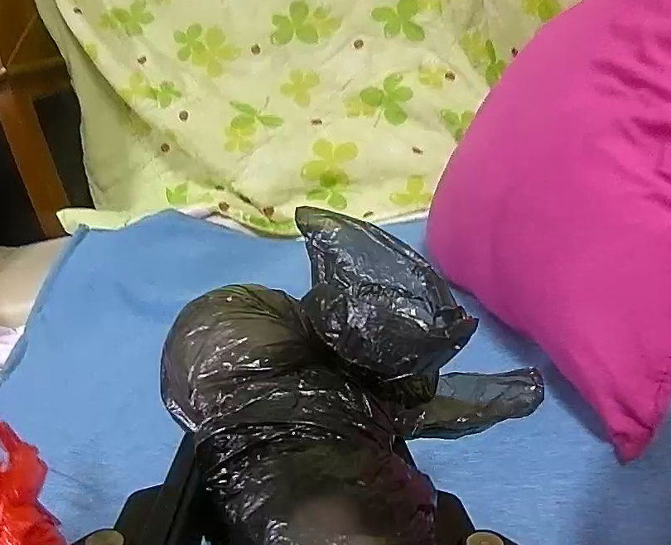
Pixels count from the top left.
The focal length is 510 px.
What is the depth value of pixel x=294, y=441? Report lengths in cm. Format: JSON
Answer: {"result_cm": 9.8}
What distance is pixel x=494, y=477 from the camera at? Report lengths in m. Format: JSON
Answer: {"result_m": 0.281}
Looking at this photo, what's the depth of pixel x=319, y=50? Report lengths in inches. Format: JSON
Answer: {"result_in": 35.5}
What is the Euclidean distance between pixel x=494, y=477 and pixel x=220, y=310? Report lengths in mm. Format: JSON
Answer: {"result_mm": 231}
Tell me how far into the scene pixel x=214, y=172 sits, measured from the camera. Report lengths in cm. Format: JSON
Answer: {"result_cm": 88.3}
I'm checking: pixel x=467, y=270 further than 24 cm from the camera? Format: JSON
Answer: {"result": true}
